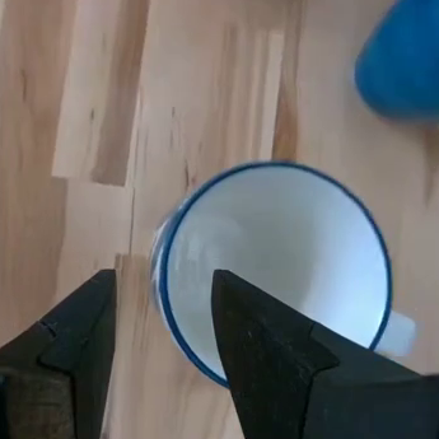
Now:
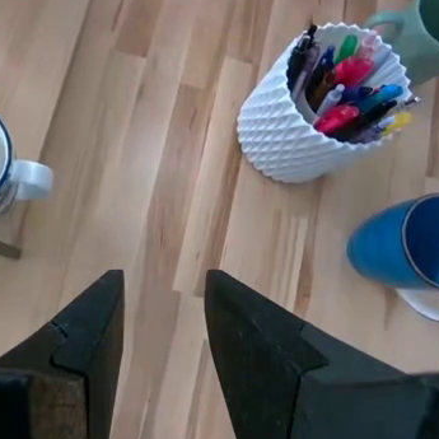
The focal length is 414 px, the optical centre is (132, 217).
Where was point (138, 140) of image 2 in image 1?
out of view
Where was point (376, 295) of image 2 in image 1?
[409, 146]
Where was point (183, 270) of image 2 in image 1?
[70, 141]
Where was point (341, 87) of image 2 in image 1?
out of view
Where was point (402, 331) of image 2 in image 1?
out of view
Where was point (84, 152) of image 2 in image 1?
out of view
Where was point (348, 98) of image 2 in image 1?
out of view
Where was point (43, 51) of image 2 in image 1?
out of view
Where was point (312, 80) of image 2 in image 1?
out of view
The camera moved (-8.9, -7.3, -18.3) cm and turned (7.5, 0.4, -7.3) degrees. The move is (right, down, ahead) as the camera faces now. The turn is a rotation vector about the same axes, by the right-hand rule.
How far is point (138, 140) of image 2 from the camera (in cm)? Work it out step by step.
Same point in image 1: out of view, so can't triangulate
Depth by eye ≈ 45.7 cm
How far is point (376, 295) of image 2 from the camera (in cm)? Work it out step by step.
Same point in image 1: (409, 146)
Lens distortion: small
Corrected for the turn = (409, 146) rotated by (-7.5, -0.4, 7.3) degrees = (406, 236)
Disparity in y = 236 − 295 = -59 px
Pixels from centre = 236 − 217 = 19 px
Depth = (focal length × move down − pixels from centre × move ahead) ÷ disparity = (414 × (-7.3) − 19 × (-18.3)) ÷ (-59) = (-3022.2 − (-347.7)) ÷ (-59) = -2674.5 ÷ (-59) = 45.3 cm
